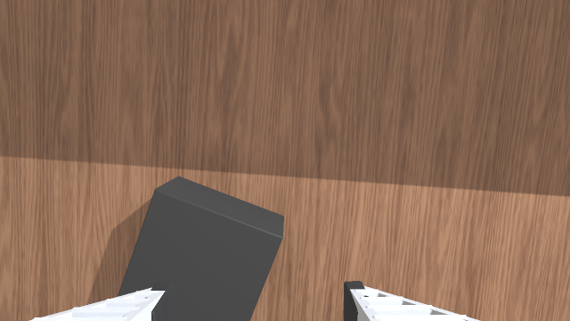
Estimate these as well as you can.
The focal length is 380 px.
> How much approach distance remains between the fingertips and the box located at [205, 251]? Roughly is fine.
around 7 cm
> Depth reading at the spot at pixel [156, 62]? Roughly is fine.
around 26 cm
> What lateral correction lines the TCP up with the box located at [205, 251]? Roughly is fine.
4 cm to the left
